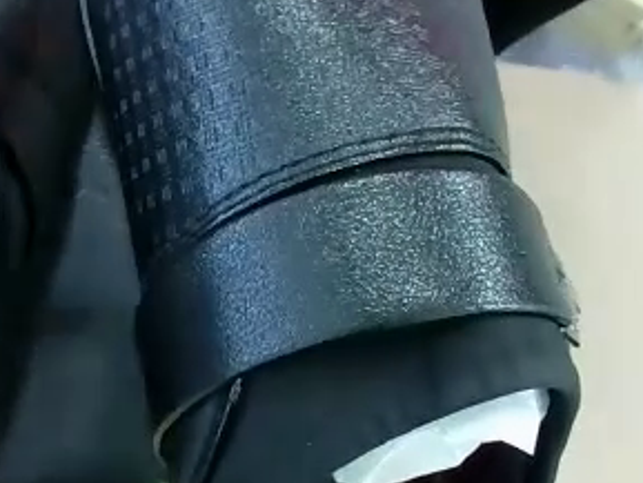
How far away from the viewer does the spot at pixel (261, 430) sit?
10.1 centimeters.

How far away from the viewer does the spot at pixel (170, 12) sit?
11.9 centimeters.

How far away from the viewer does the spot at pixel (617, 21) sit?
139.7 centimeters.

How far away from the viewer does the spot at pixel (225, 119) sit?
11.1 centimeters.

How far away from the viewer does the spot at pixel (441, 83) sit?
11.6 centimeters.

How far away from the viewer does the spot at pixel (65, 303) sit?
25.9 centimeters.

